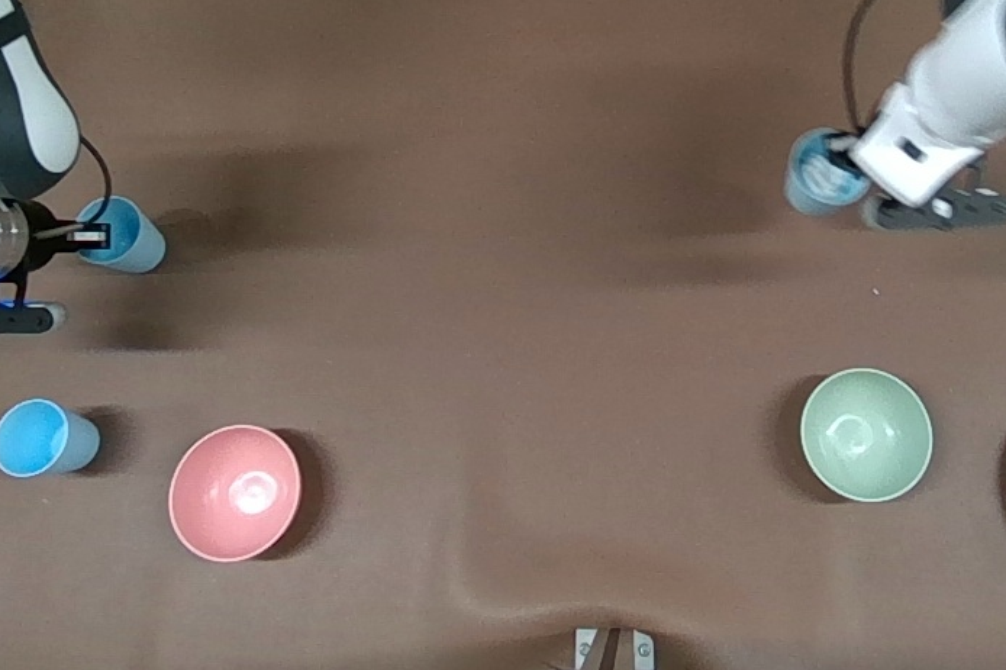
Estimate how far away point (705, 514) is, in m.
1.001
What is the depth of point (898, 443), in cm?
100.7
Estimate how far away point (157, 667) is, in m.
0.959
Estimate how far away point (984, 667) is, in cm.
94.5
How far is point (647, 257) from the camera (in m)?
1.083
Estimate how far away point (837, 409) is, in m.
1.024
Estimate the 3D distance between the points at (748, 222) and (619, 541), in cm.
37.7
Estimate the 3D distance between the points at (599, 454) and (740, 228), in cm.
29.9
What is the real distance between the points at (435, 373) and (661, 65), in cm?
45.9
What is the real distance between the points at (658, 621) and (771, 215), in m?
0.452
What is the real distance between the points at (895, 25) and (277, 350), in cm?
83.4
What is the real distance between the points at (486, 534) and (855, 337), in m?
0.451
